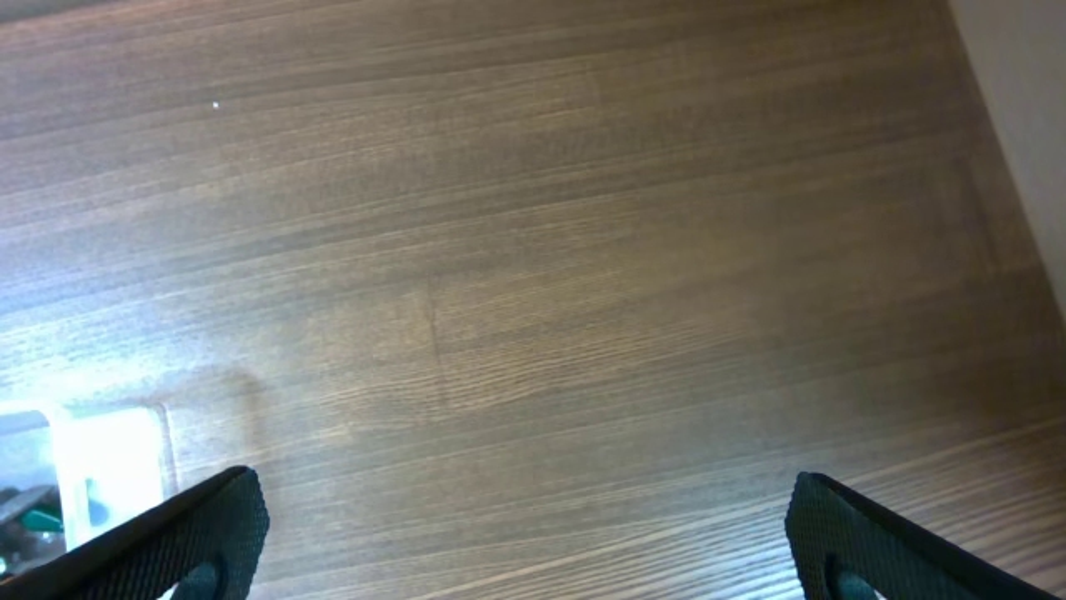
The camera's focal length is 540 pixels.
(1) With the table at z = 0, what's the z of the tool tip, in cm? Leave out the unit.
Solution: 31.6
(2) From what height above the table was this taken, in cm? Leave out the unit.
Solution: 41.5
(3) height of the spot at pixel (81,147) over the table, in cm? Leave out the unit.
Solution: 0.0
